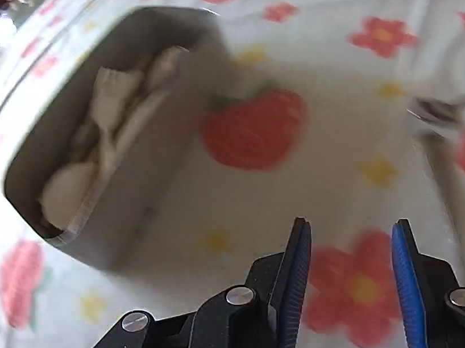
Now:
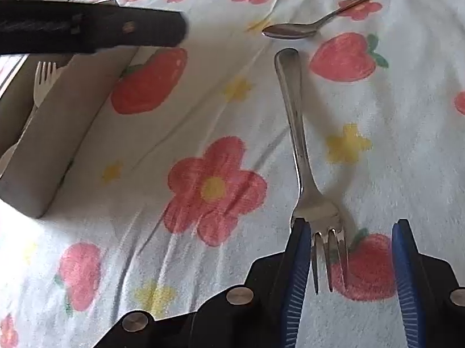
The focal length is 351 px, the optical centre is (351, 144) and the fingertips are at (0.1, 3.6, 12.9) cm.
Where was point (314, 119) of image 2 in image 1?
out of view
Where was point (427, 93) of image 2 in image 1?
out of view
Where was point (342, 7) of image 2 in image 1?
out of view
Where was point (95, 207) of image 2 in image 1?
[194, 280]
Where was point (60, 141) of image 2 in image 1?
[139, 184]
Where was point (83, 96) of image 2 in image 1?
[172, 133]
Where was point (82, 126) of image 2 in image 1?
[166, 168]
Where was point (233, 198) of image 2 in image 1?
[386, 302]
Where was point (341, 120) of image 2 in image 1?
out of view
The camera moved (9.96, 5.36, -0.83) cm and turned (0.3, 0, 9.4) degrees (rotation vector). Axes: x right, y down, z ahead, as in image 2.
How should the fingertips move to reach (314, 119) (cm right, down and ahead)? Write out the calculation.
Same point in image 1: out of view, so can't triangulate
Depth ≈ 20.9 cm
Right of the camera = (x - centre x) · depth / focal length = (314 - 351) · 20.9 / 351 = -2.2 cm
Down from the camera = (y - centre y) · depth / focal length = (119 - 144) · 20.9 / 351 = -1.5 cm
From the fingertips = (right, down, depth) - fingertips = (-2.2, -1.5, 20.9) - (0.1, 3.6, 12.9) = (-2.3, -5.1, 8.0) cm
Between the fingers? no
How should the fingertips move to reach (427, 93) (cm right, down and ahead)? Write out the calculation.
Same point in image 1: out of view, so can't triangulate
Depth ≈ 21.0 cm
Right of the camera ≈ 4.7 cm
Down from the camera ≈ -3.1 cm
From the fingertips = (right, down, depth) - fingertips = (4.7, -3.1, 21.0) - (0.1, 3.6, 12.9) = (4.6, -6.7, 8.1) cm
Between the fingers? no
